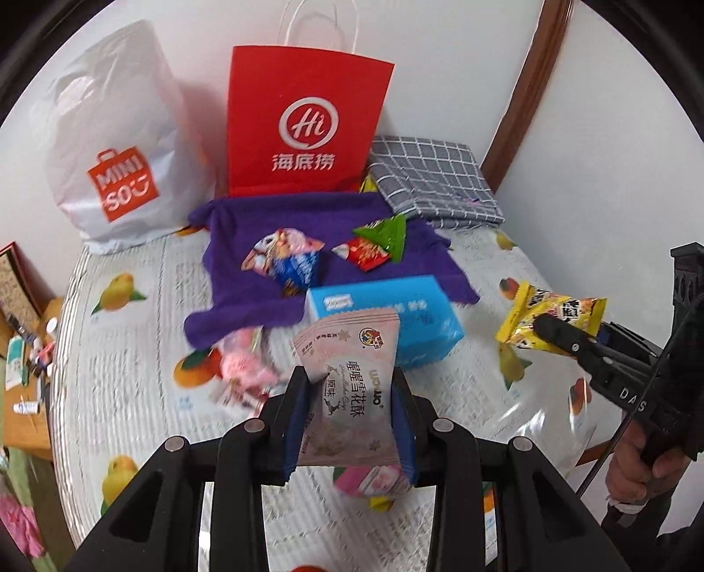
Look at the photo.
Operator: Camera-to-purple towel at (247,291) range? Answer in centimetres. Roughly is fine.
Robot: Approximately 29 centimeters.
Operator: Distance of the pink packet at (352,387) from the lens? Answer in centimetres. Roughly is fine.
Robot: Approximately 10 centimeters.
Operator: I'd like to know the distance between the spot at (393,155) and the pink packet at (352,387). Answer in centimetres. Roughly is fine.
Robot: Approximately 52 centimeters.
